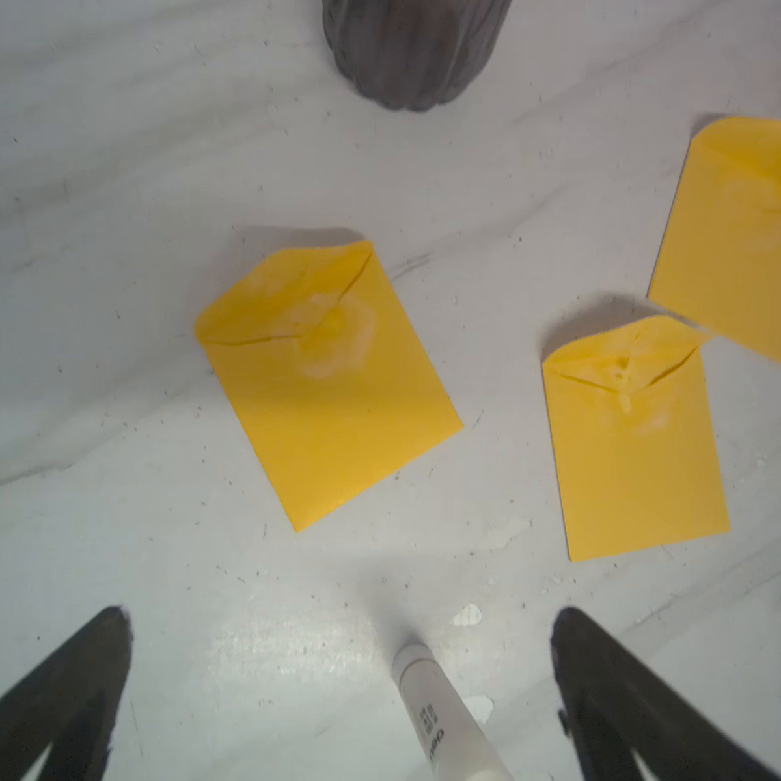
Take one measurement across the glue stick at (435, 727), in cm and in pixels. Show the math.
Actual size: about 2.4 cm
Endpoints: (418, 739), (466, 707)
Size in the image = sqrt((466 - 418)^2 + (739 - 707)^2) = 58 px
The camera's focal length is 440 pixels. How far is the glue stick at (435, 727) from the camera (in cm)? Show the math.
Depth = focal length * actual size / size in the image = 440 * 2.4 / 58 = 18.2 cm
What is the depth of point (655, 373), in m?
0.28
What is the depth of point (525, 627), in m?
0.25
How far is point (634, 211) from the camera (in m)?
0.28
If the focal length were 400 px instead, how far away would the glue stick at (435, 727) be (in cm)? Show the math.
Depth = focal length * actual size / size in the image = 400 * 2.4 / 58 = 16.6 cm
